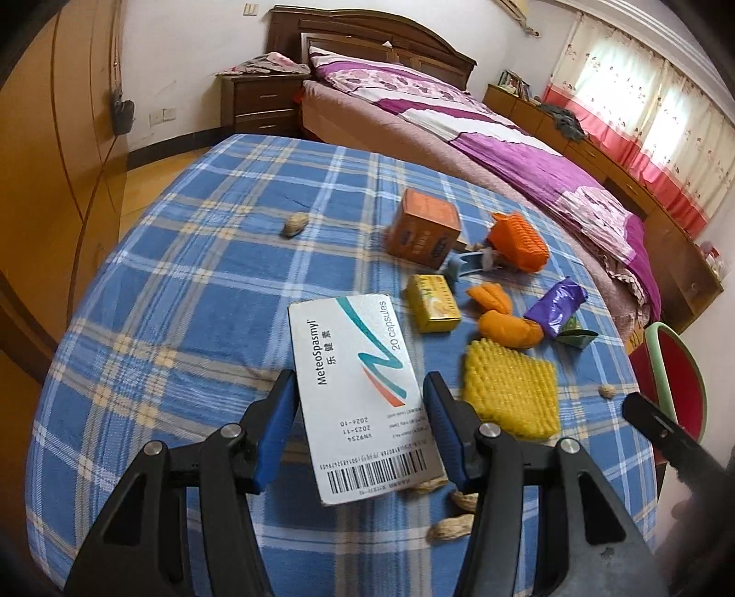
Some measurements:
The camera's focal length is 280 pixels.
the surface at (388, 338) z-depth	124 millimeters.
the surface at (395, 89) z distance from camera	1299 millimeters.
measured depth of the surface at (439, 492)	126 millimeters.
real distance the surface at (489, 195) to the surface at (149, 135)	1882 millimeters.
